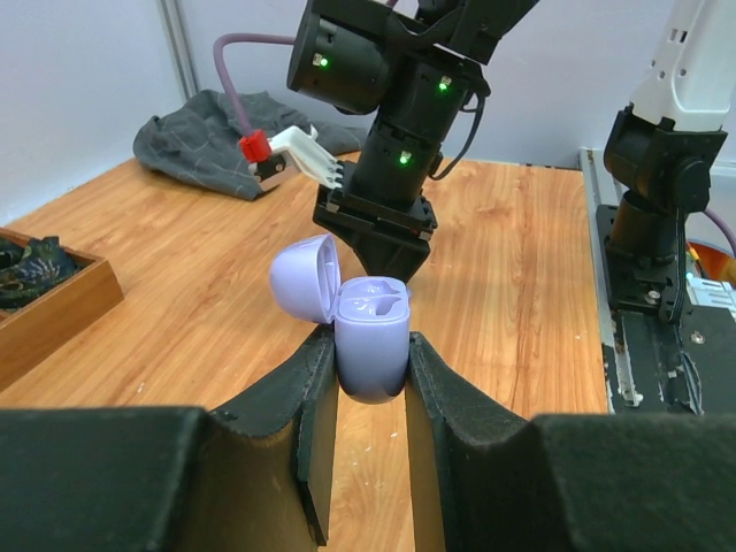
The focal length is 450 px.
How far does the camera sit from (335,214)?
0.346 meters

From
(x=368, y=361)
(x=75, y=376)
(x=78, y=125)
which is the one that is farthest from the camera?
(x=78, y=125)

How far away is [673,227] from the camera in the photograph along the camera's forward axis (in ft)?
1.407

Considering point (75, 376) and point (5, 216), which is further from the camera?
point (5, 216)

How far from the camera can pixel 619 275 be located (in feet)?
1.459

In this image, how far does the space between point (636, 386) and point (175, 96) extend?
887 mm

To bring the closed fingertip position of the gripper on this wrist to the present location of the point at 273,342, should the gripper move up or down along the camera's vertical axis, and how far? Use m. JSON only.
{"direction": "down", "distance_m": 0.036}

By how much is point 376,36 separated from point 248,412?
274 millimetres

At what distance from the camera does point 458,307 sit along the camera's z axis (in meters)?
0.426

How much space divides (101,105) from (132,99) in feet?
0.221

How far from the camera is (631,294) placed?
42.1cm

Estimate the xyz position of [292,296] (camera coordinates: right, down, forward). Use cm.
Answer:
(-2.1, 0.4, 11.5)

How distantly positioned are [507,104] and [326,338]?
709 mm

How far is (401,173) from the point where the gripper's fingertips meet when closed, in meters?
0.214

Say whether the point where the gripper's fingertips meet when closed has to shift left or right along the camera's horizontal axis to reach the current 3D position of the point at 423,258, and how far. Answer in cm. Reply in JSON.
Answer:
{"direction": "right", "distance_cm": 4.2}

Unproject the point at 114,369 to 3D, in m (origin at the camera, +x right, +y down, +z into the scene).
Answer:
(-0.218, 0.075, 0.372)

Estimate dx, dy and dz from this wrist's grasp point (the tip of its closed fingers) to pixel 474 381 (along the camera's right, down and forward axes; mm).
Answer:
(79, 62, 206)

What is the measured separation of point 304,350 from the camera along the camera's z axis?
0.118 metres

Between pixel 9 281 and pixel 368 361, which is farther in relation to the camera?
pixel 9 281

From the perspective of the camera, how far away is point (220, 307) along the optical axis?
43.3cm

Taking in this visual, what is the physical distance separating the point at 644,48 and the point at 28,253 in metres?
0.792

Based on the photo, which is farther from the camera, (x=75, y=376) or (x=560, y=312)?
(x=560, y=312)

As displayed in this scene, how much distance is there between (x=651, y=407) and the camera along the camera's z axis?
1.086 ft

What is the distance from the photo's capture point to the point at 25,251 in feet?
1.298

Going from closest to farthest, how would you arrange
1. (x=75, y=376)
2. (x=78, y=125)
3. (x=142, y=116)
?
1. (x=75, y=376)
2. (x=78, y=125)
3. (x=142, y=116)

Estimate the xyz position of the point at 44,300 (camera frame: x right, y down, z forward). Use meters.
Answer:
(-0.276, 0.017, 0.370)

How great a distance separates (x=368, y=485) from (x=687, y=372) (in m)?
0.267
